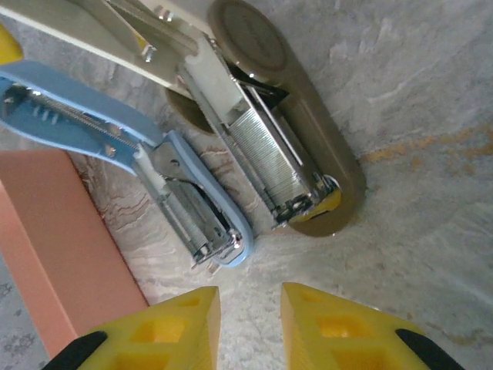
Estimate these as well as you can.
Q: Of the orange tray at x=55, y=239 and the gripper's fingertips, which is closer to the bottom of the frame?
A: The gripper's fingertips
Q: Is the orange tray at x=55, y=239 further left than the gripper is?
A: Yes
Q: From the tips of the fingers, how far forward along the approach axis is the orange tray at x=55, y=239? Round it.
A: 3 in
